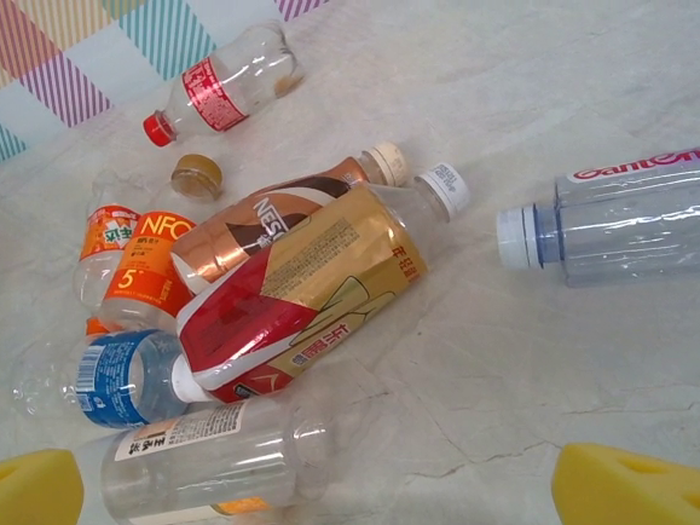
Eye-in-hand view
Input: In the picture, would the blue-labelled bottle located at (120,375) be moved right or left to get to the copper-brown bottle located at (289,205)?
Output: right
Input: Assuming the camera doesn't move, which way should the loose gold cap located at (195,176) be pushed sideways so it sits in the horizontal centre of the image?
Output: right
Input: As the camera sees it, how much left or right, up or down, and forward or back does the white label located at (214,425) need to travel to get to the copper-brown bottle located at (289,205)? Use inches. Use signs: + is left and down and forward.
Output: -1, -5, 2
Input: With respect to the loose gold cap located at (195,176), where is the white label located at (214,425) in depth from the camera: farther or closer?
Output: closer
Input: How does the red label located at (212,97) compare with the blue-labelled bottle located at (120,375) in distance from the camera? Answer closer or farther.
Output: farther
